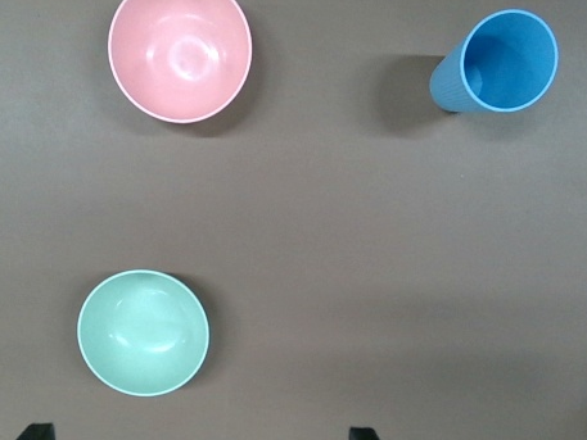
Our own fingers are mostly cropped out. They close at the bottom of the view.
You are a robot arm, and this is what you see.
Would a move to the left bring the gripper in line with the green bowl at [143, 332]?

Yes.

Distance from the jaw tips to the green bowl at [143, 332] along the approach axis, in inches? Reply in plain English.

The forward distance from the fingertips along the tool axis to the green bowl at [143, 332] is 15.5in.

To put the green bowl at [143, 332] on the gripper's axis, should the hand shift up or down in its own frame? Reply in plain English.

For pointing at the green bowl at [143, 332], the required vertical shift in the gripper's own frame is down.

